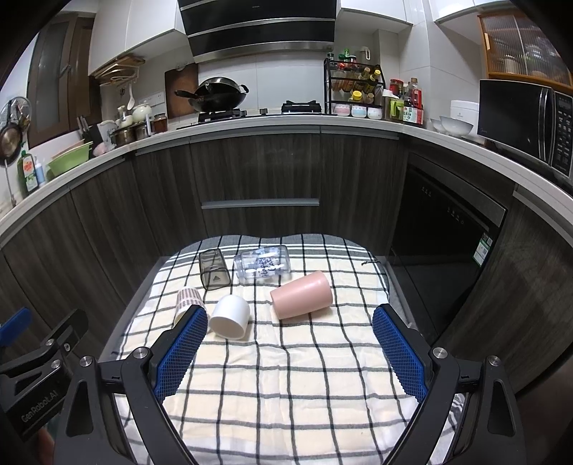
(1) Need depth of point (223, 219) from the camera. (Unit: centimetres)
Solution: 108.0cm
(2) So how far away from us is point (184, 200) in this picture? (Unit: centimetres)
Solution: 102.6cm
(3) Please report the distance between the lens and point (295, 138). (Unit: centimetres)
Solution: 84.9cm
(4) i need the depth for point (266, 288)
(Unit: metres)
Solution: 0.484m
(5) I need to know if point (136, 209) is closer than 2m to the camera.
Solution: Yes
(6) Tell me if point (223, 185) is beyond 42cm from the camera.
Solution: Yes
